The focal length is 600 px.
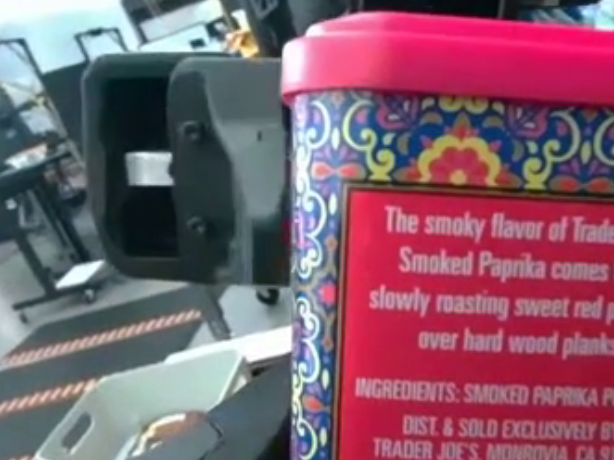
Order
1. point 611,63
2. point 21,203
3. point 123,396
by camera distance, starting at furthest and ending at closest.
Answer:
point 21,203 > point 123,396 > point 611,63

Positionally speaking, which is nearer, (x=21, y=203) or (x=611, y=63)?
(x=611, y=63)

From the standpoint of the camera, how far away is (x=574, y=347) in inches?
2.31

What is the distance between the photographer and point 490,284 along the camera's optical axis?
5.9 cm

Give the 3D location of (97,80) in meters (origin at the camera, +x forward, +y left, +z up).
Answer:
(0.169, 0.054, 0.039)

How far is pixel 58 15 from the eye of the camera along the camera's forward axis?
466.3cm

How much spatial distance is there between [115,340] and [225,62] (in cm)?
342.9

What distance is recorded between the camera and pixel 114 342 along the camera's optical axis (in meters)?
3.354

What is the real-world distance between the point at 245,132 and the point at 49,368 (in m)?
3.565

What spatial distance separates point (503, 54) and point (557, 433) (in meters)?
0.039

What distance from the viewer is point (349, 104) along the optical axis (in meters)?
0.062

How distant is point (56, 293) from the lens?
4175 mm

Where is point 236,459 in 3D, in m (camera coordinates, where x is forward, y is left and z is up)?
(0.065, 0.008, -0.025)

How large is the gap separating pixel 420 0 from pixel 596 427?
0.490 ft

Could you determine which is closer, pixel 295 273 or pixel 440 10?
pixel 295 273

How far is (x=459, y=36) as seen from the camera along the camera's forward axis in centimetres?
6.0

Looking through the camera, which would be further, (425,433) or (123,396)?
(123,396)

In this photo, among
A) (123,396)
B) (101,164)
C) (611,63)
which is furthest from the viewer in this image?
(123,396)

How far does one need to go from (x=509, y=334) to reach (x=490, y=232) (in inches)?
0.42

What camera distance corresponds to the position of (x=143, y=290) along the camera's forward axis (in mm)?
4035

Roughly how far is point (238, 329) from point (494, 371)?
2942mm

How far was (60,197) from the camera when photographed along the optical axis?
4184mm

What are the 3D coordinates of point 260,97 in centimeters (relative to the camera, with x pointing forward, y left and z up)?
(15.0, 1.0, 3.2)
